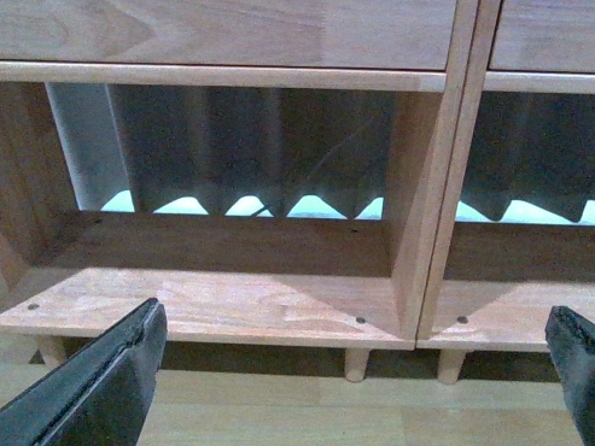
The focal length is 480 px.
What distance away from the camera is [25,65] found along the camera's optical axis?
1.475ft

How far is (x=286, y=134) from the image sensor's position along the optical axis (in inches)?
32.93

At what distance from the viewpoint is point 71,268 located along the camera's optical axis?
0.763 meters

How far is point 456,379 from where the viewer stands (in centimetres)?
69.3

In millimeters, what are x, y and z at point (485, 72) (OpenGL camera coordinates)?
(172, 137, -431)

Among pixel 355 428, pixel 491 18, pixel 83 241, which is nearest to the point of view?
pixel 491 18

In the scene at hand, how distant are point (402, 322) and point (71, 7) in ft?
1.753

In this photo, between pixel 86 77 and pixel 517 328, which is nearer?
pixel 86 77

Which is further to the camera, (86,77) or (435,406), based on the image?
(435,406)

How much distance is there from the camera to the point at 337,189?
2.847 ft

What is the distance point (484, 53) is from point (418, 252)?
24.4cm

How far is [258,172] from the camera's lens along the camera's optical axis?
861 mm

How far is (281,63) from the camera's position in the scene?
0.435 metres

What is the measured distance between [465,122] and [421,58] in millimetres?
77

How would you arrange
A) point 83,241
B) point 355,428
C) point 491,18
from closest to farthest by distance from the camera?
point 491,18 → point 355,428 → point 83,241

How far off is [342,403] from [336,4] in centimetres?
51.8

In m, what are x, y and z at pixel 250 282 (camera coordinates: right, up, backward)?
(-0.072, -0.092, -0.750)

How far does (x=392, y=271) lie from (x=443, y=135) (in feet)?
1.031

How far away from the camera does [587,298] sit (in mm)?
715

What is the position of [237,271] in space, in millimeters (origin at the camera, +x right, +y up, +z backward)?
(-95, -77, -767)

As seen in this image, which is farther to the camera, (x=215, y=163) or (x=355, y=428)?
(x=215, y=163)

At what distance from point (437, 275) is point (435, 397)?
0.207 metres

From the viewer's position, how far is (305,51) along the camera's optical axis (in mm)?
429
